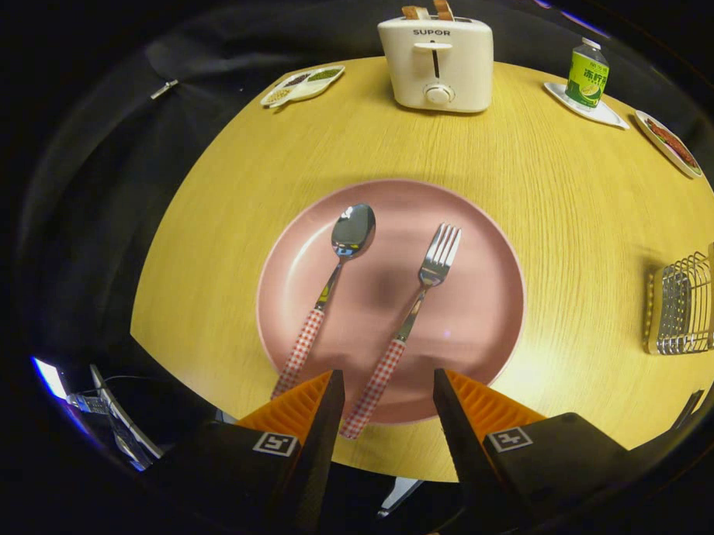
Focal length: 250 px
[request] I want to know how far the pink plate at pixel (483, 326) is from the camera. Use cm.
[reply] 16.5 cm
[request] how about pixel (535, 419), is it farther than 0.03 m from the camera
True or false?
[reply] true
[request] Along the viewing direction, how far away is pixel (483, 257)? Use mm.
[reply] 181 mm
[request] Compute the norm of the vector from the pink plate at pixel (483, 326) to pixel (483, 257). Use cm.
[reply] 6.2 cm
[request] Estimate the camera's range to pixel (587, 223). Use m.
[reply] 0.164 m
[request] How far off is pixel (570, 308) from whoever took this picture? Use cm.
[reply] 15.0 cm
